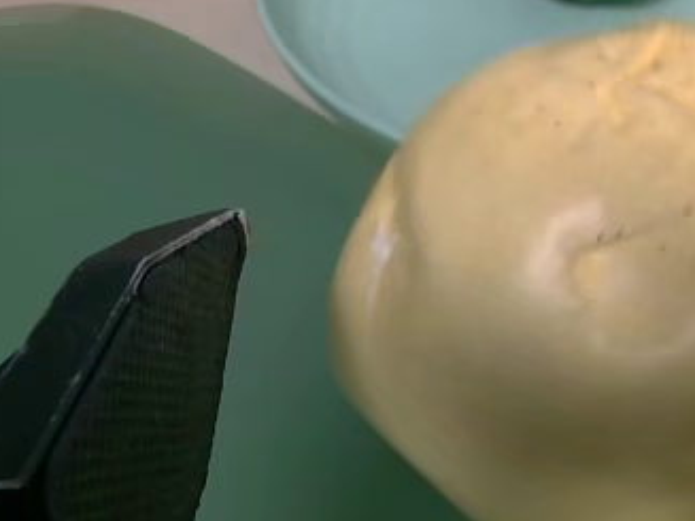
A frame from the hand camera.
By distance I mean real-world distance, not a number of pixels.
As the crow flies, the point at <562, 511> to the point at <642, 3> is 0.18m.
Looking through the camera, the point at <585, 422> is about 0.09m away.
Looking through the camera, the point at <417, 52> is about 0.23m away.
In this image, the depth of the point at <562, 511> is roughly 0.10m.
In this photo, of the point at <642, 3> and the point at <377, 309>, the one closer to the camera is the point at <377, 309>.
